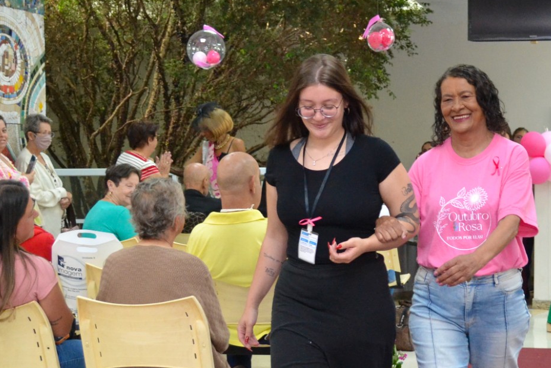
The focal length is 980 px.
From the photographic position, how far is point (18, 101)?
829cm

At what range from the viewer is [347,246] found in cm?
286

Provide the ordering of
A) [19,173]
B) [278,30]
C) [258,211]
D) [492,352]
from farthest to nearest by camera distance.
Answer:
[278,30], [19,173], [258,211], [492,352]

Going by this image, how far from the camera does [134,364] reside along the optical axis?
346cm

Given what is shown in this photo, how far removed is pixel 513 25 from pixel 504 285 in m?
6.64

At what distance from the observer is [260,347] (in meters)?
4.39

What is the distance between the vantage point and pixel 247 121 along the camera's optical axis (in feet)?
44.0

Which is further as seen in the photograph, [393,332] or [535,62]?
[535,62]

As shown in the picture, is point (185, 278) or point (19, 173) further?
point (19, 173)

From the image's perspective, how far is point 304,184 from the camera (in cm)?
300

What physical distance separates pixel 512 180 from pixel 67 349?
1.87 m

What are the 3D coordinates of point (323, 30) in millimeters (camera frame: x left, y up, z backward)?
(-612, 1920, -12571)

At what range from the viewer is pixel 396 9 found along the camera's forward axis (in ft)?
41.8

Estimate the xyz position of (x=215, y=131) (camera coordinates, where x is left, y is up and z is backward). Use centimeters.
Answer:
(40, 35, -676)

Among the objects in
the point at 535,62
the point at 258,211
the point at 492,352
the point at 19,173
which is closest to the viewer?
the point at 492,352

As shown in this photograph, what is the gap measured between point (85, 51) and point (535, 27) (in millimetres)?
6636

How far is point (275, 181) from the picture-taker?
3.08m

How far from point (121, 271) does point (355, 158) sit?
1.06 meters

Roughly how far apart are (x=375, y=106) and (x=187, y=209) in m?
9.95

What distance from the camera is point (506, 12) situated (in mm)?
9298

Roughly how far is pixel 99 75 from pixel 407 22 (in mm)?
4187

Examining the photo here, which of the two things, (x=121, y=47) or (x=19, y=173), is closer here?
(x=19, y=173)

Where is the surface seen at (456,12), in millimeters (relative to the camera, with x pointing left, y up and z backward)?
(-2583, 2446, -14105)
